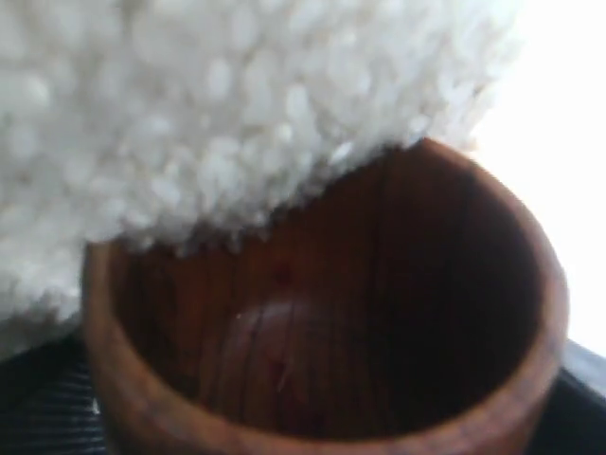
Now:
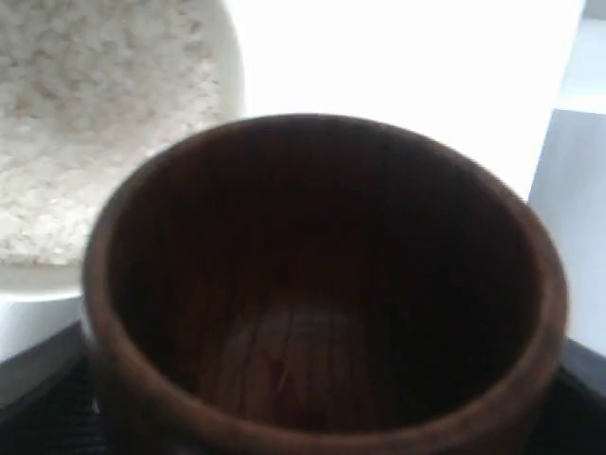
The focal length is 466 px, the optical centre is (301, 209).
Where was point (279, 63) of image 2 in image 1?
out of view
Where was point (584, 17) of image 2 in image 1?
out of view
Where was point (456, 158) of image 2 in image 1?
moved
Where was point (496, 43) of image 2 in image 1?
out of view
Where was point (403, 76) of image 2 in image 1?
out of view
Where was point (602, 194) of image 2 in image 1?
out of view
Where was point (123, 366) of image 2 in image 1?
on the gripper
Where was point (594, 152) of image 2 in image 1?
out of view
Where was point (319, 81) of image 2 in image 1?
out of view
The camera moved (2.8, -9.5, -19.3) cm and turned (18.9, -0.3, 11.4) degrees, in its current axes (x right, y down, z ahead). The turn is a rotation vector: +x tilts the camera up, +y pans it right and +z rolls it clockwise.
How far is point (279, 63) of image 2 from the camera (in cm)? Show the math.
In image 1: out of view, so can't triangulate
Depth ≈ 24.9 cm
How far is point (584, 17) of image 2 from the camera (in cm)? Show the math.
In image 1: out of view, so can't triangulate
Depth ≈ 43.6 cm
